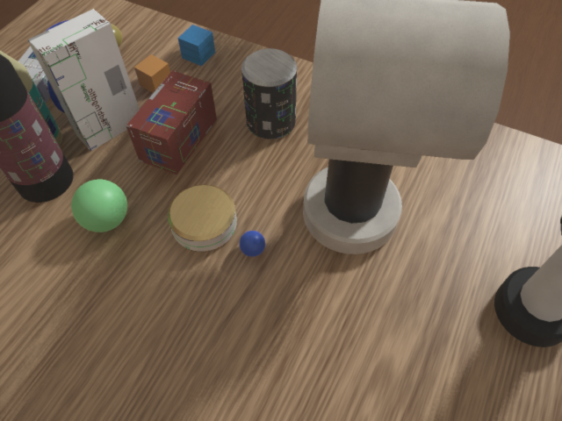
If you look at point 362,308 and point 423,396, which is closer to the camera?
point 423,396

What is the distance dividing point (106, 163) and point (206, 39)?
26.3 cm

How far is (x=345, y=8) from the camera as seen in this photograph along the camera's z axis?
27.8cm

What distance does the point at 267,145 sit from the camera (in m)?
0.72

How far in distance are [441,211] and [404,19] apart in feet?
1.40

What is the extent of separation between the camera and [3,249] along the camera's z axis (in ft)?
2.07

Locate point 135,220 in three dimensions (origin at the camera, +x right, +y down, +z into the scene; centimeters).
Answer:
(-19.2, 1.3, 65.4)

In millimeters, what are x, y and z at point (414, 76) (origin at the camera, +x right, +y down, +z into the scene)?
(73, -73, 268)

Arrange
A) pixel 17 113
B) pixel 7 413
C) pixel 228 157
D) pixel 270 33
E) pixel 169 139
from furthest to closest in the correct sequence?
pixel 270 33 > pixel 228 157 > pixel 169 139 > pixel 17 113 > pixel 7 413

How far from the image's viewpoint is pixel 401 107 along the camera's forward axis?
27.5 cm

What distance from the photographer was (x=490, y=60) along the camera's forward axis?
264 mm

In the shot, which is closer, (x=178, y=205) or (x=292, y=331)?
(x=292, y=331)

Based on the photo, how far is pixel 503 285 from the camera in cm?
56.6

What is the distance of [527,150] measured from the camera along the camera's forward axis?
71.6cm

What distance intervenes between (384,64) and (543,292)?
1.187 ft

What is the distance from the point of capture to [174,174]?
27.38 inches

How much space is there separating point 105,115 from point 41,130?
110mm

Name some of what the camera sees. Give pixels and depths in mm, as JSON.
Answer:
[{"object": "block", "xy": [152, 73], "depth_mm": 757}]
